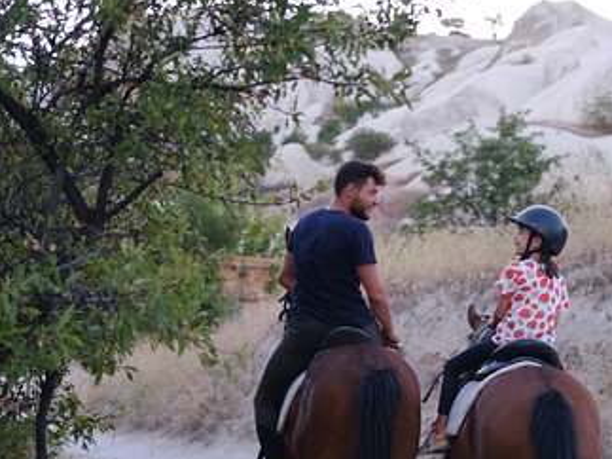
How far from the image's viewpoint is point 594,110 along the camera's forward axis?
5994cm

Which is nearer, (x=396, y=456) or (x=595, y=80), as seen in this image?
(x=396, y=456)

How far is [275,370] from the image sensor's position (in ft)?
29.3

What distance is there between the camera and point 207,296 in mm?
5642

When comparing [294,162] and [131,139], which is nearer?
[131,139]

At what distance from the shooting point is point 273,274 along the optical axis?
9.79 metres

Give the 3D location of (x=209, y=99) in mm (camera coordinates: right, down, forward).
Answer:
(-457, -616, 6637)

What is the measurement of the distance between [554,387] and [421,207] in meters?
20.9

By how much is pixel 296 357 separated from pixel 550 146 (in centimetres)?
3149

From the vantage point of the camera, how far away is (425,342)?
723 inches

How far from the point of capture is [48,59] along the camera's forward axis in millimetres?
6780

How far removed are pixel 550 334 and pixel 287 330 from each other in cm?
175

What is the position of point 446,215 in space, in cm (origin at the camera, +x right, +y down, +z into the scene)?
(285, -29, 2790)

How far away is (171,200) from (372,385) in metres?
1.63

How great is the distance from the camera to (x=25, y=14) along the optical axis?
228 inches

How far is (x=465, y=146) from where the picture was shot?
28464 mm

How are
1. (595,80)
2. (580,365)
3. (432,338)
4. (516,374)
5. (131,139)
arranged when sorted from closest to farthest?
(131,139)
(516,374)
(580,365)
(432,338)
(595,80)

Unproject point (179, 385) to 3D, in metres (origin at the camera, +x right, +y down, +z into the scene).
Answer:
(-2.05, 2.53, 22.34)

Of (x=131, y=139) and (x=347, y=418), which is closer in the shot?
(x=131, y=139)

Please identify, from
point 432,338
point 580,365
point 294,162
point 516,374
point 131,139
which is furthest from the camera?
point 294,162

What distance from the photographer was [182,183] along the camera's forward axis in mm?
7140

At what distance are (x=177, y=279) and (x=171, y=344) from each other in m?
0.35

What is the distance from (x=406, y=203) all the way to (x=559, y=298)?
32389mm
